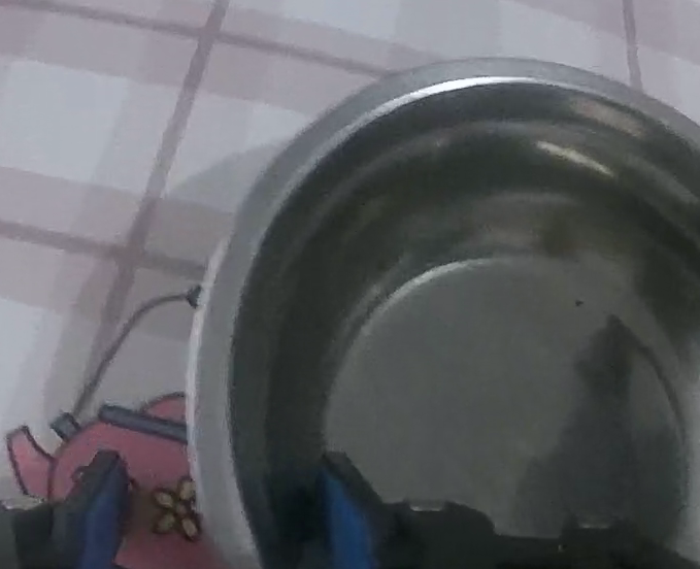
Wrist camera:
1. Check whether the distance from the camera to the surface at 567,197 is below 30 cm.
Yep.
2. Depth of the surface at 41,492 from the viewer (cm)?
About 16.2 cm.
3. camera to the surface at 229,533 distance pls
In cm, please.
About 12.4 cm.
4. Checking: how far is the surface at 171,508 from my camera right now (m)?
About 0.167 m.
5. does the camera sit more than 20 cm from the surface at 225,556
Nope.
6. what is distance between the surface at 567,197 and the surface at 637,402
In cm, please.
About 5.6 cm.
